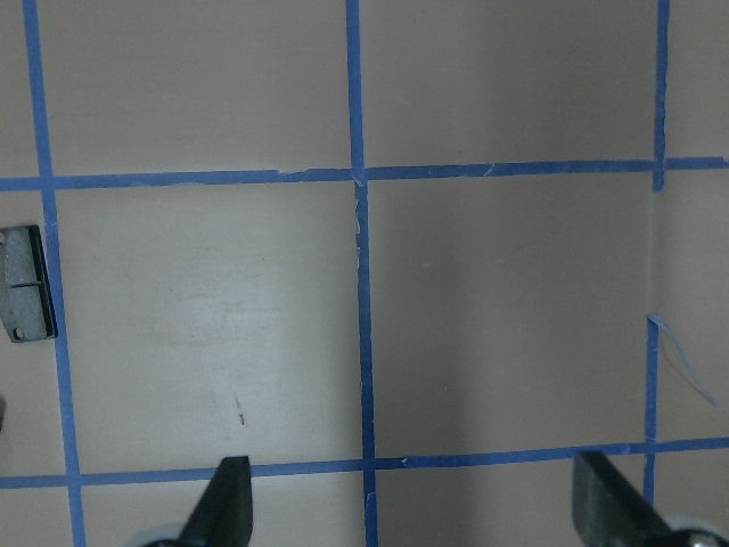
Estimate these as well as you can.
The distance from the camera to the spot at pixel (621, 177) comes out to 16.8 inches.
A straight line from the spot at pixel (621, 177) to the spot at pixel (611, 500) would be 14.3 inches long.
In the real scene, the spot at pixel (670, 41) and the spot at pixel (447, 236) are separated by 9.2 inches, point to point.
